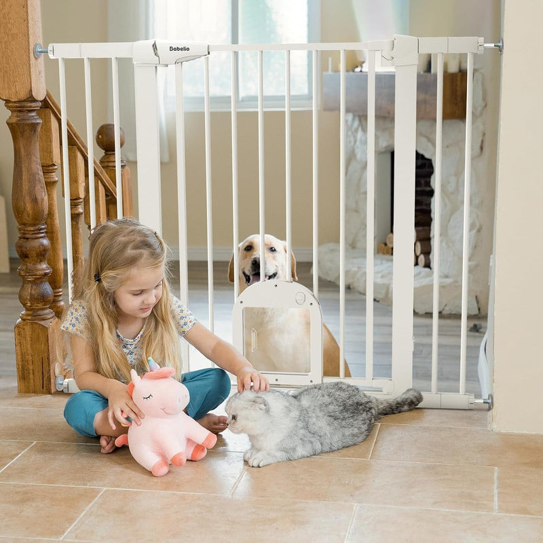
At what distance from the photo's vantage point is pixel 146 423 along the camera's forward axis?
5.40ft

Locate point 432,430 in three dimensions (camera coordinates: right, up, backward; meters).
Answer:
(0.40, -0.40, -1.89)

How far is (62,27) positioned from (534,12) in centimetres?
472

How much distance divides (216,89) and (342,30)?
104 cm

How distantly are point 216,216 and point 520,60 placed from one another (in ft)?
13.9

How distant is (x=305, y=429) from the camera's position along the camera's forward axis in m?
1.73

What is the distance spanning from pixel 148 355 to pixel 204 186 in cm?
391

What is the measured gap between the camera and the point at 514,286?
1808mm

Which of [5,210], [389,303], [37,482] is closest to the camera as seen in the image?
[37,482]

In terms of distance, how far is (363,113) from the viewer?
4859 mm

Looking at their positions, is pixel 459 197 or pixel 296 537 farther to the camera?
pixel 459 197

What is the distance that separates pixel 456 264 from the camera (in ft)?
14.5

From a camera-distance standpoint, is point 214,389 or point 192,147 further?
point 192,147

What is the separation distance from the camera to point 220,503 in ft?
4.89

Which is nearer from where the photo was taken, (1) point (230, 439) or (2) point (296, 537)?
(2) point (296, 537)

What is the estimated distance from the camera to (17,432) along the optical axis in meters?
1.91

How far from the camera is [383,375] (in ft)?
10.1

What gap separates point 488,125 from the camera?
4.23 m

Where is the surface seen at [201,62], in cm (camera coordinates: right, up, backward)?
(-55, 165, -594)

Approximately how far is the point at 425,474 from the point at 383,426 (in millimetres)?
303

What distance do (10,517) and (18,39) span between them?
1253 mm

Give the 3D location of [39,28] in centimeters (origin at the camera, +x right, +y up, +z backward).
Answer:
(-64, 67, -209)

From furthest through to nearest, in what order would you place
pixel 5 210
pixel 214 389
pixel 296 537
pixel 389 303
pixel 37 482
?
pixel 5 210 > pixel 389 303 > pixel 214 389 > pixel 37 482 > pixel 296 537
